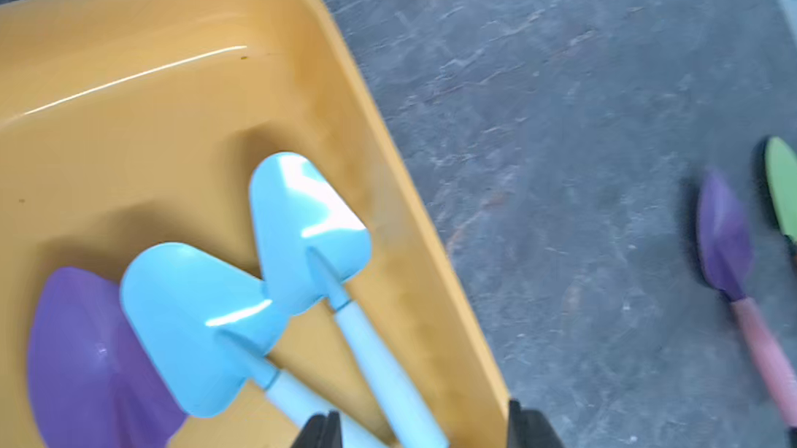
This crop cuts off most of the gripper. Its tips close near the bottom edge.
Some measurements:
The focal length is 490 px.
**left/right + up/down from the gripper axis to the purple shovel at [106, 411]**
left: 16.2 cm, down: 13.2 cm

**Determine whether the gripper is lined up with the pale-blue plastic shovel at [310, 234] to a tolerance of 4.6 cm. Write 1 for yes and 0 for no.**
0

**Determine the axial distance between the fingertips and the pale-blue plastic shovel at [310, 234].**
19.8 cm

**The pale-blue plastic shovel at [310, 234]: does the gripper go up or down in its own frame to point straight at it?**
down

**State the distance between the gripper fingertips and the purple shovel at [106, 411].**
23.7 cm

